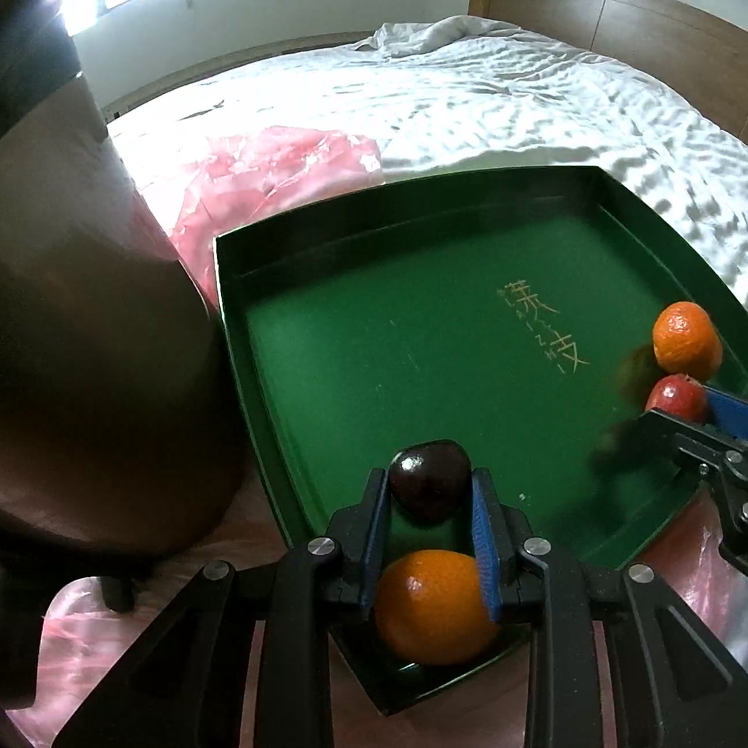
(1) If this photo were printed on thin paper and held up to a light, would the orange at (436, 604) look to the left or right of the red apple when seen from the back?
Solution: Right.
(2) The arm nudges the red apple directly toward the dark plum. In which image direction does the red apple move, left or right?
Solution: Left.
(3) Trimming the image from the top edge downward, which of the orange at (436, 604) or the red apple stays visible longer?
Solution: The orange.
